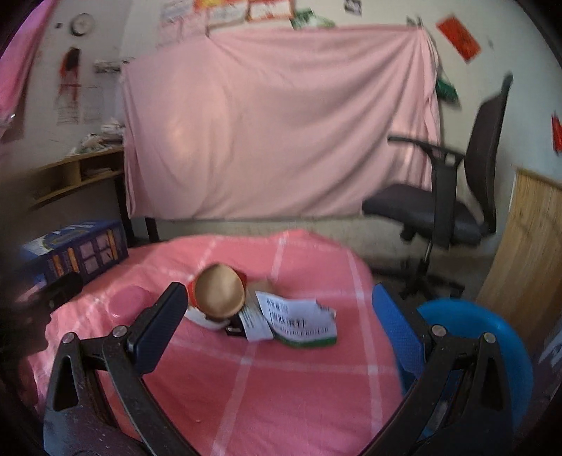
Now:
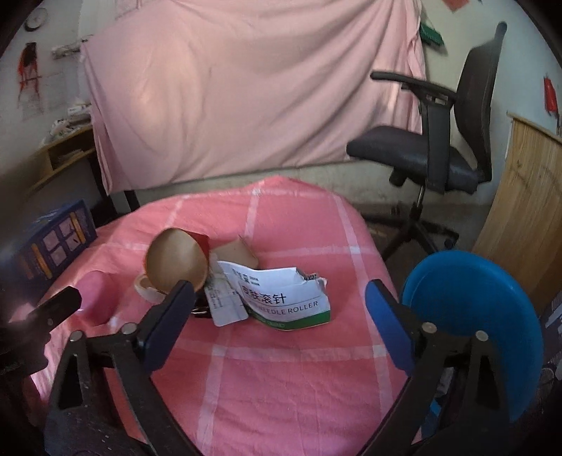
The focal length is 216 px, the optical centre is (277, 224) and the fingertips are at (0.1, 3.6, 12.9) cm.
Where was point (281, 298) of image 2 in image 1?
[302, 322]
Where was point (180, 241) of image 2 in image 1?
[224, 275]
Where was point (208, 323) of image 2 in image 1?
[240, 339]
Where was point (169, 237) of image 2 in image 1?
[216, 271]
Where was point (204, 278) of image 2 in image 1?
[240, 304]
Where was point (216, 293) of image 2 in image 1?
[249, 316]
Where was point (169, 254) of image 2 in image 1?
[214, 284]
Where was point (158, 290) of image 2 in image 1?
[200, 310]
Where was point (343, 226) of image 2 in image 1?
[352, 276]
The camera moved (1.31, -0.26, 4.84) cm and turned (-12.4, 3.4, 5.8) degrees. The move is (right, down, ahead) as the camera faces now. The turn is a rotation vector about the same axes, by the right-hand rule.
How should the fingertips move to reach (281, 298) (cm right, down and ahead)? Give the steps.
Same point in image 1: (302, 322)
Lens distortion: too large to triangulate
Estimated depth ≈ 11.7 cm
Right of the camera ≈ 0.2 cm
Down from the camera ≈ 4.2 cm
Offset = (right, down, depth) - fingertips = (0.2, 4.2, 11.7) - (0.1, 3.6, 12.9) = (0.1, 0.6, -1.2) cm
Between the fingers? yes
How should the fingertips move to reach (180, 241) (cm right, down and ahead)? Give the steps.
Same point in image 1: (224, 275)
Lens distortion: too large to triangulate
Estimated depth ≈ 14.8 cm
Right of the camera ≈ -7.2 cm
Down from the camera ≈ 1.3 cm
Offset = (right, down, depth) - fingertips = (-7.2, 1.3, 14.8) - (0.1, 3.6, 12.9) = (-7.3, -2.3, 1.9) cm
Between the fingers? no
